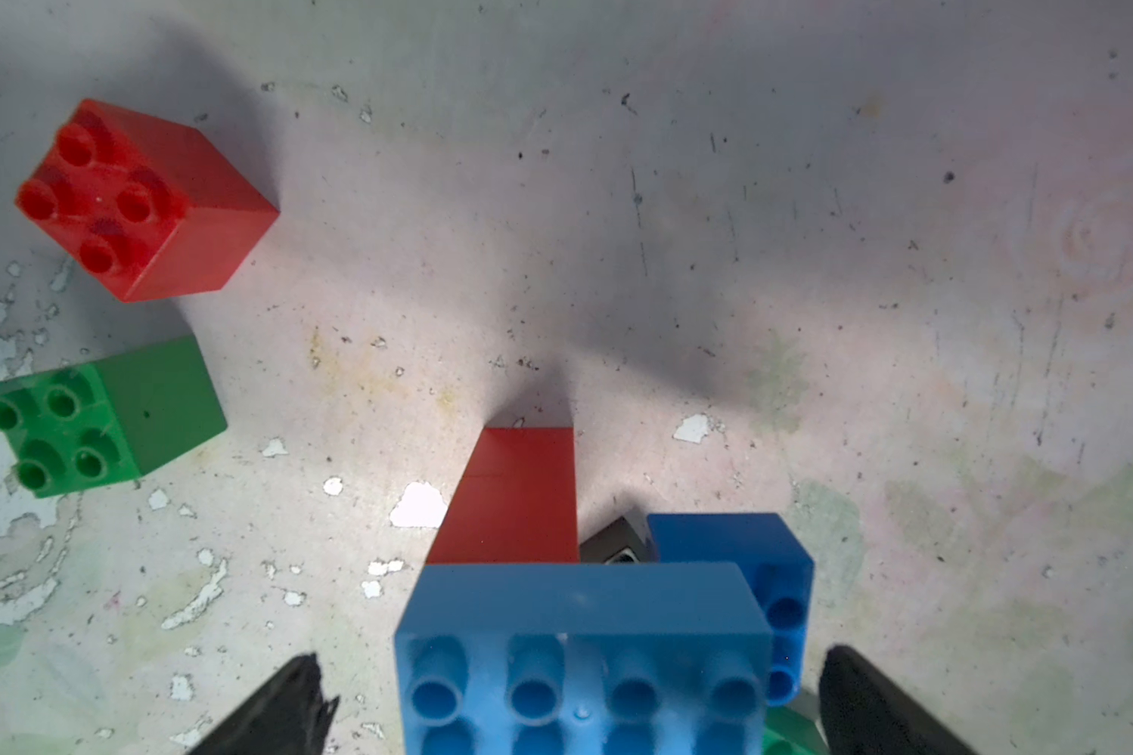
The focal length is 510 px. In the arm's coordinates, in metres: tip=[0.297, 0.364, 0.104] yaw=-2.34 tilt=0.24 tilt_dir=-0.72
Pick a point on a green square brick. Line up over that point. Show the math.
Green square brick: pixel (95, 423)
Spot straight below the gripper: (565, 470)
Gap right in the image: about -0.129 m
Gap up in the image: about 0.027 m
Image right, in the arm's axes = (cos(yaw), sin(yaw)) = (cos(-2.34), sin(-2.34)) = (-0.696, -0.718)
Image up, in the arm's axes = (-sin(yaw), cos(yaw)) = (0.718, -0.696)
Move = gap right * image right + gap up * image up = -0.129 * (-0.696, -0.718) + 0.027 * (0.718, -0.696) = (0.109, 0.074) m
Goal = tip + move = (0.297, 0.364) + (0.109, 0.074) = (0.406, 0.438) m
Distance to move = sqrt(0.109^2 + 0.074^2) = 0.132 m
Already lined up (within 0.02 m)? 0.132 >= 0.02, so no
